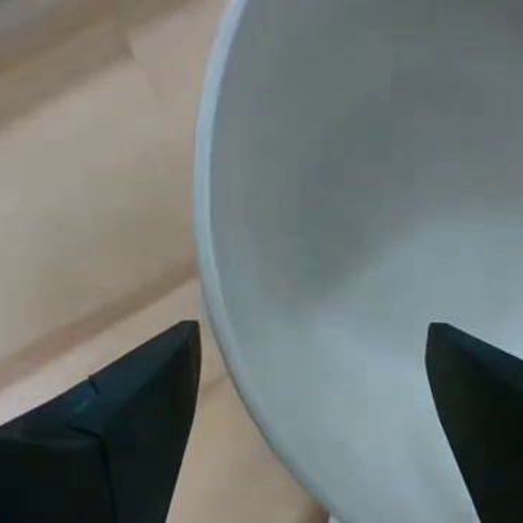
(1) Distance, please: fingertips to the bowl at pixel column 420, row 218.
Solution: around 7.5 cm
